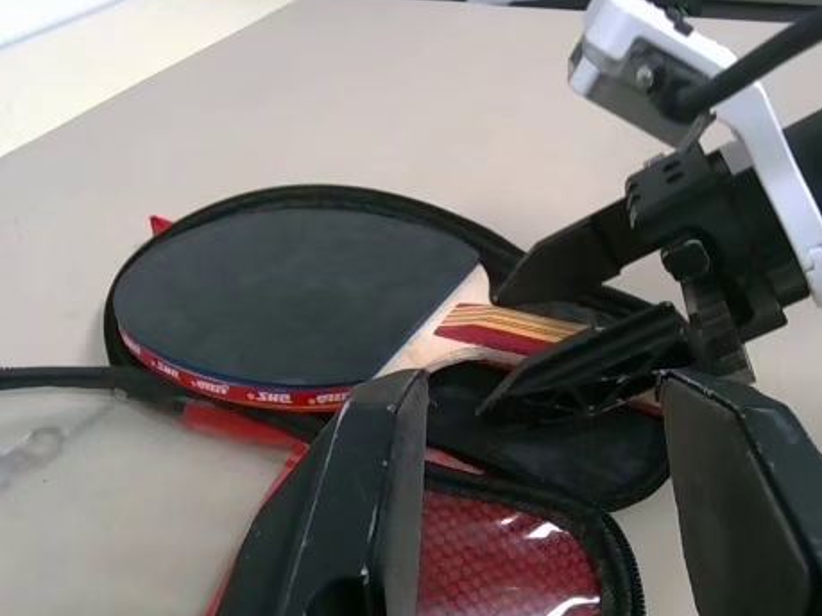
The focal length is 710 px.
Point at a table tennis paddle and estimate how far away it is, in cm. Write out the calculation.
Position in the image: (278, 307)
Edge pixels: (115, 309), (504, 309)
Size in the image = 504 − 115 = 389 px
Physical size ≈ 15.9 cm
Depth = focal length × physical size / size in the image = 710 × 15.9 / 389 = 29.0 cm
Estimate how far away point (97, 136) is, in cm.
50.0
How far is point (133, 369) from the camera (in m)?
0.280
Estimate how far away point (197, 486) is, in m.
0.249
